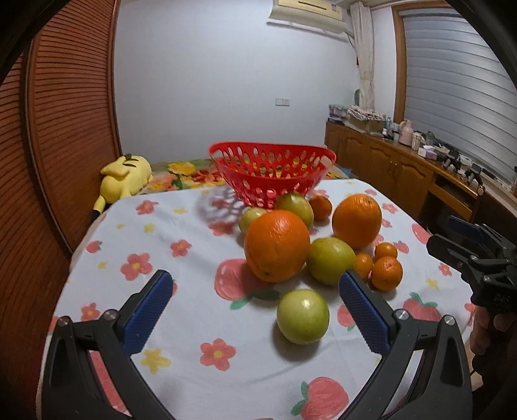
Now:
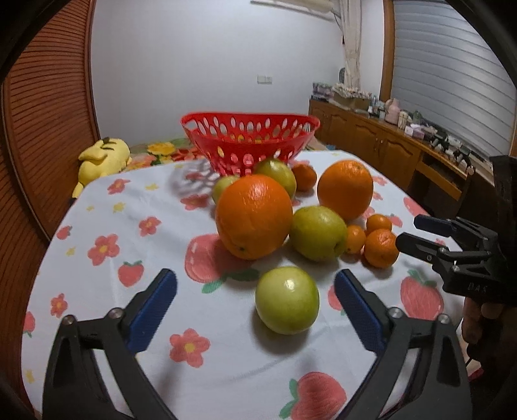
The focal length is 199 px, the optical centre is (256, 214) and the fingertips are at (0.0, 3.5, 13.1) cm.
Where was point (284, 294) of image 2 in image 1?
[301, 311]
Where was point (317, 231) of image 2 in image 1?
[330, 259]
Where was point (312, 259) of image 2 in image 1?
[325, 283]
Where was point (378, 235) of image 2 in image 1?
[384, 262]
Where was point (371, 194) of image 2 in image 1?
[380, 224]
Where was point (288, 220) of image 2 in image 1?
[306, 250]
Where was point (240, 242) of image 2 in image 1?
[266, 268]
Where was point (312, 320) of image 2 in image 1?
[323, 332]
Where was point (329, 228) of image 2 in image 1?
[340, 257]
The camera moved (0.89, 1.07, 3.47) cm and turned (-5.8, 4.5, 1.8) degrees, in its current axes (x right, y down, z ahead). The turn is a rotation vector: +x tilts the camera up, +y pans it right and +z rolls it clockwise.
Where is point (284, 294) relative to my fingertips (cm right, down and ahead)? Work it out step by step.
Same point in image 1: (301, 311)
Lens distortion: too large to triangulate
Depth by eye ≈ 12.8 cm
Right of the camera ≈ 1.9 cm
Down from the camera ≈ 5.5 cm
From the fingertips = (right, down, depth) - fingertips = (1.9, 5.5, 12.8) - (0.0, 3.5, 13.1) = (1.9, 2.0, -0.3) cm
Would the fingertips close on that exact spot? no
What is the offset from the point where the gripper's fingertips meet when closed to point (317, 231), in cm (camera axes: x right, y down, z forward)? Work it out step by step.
Same point in image 1: (330, 259)
Lens distortion: small
Corrected for the turn = (330, 259) rotated by (5.8, -4.5, -1.8) degrees = (313, 235)
Parallax in x = 313 - 317 = -4 px, too small to triangulate
Depth by eye ≈ 17.9 cm
Right of the camera ≈ 5.7 cm
Down from the camera ≈ 1.6 cm
From the fingertips = (right, down, depth) - fingertips = (5.7, 1.6, 17.9) - (0.0, 3.5, 13.1) = (5.7, -1.9, 4.8) cm
Would the fingertips close on that exact spot? no
